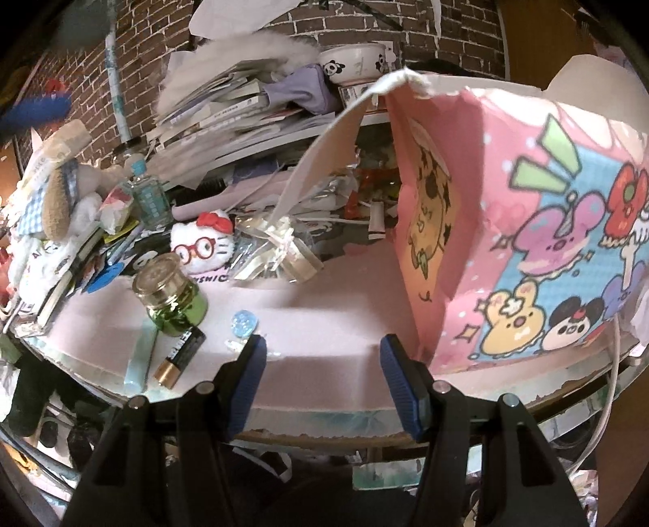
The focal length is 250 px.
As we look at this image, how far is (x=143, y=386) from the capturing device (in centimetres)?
12.5

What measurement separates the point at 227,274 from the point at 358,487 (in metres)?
0.193

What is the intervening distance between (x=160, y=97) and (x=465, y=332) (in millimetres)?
641

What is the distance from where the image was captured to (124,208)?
293 millimetres

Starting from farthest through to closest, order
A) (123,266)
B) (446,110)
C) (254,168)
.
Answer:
(254,168)
(123,266)
(446,110)

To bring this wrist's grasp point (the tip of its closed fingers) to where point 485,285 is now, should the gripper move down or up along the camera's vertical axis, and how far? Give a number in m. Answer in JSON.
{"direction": "up", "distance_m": 0.033}

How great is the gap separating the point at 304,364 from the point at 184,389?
80mm

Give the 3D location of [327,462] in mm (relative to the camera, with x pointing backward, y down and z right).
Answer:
(-508, 488, 7)

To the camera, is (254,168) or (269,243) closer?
(269,243)

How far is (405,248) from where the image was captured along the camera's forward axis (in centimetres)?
16.7

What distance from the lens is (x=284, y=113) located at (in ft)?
1.019

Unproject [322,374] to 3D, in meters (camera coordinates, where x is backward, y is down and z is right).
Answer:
(-0.130, 0.056, -0.001)

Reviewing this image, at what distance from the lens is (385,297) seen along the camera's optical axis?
0.166 meters

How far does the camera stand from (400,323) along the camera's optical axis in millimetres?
148

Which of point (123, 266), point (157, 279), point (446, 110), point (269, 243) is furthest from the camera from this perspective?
point (123, 266)

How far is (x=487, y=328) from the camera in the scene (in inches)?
3.33

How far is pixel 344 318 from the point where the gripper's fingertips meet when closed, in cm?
3.2

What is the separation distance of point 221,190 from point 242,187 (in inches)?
1.29

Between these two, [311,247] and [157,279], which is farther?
[311,247]

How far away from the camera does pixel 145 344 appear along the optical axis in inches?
5.80

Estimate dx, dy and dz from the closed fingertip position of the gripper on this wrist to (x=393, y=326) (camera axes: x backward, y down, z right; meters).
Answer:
(-0.018, -0.004, 0.042)

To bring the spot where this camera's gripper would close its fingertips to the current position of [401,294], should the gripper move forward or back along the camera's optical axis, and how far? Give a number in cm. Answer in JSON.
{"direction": "forward", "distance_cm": 3.7}

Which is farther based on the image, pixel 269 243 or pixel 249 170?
pixel 249 170

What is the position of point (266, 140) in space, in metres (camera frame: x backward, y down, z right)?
(-0.295, -0.182, -0.079)

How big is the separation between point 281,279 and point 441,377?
136 mm

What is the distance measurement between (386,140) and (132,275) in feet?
1.294

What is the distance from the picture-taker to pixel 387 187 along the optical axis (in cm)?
29.3
